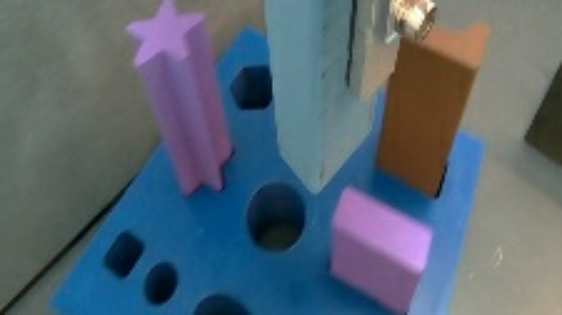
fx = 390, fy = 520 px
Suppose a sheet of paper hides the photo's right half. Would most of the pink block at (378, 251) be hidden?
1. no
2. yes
2
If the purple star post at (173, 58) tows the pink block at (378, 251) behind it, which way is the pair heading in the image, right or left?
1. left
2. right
1
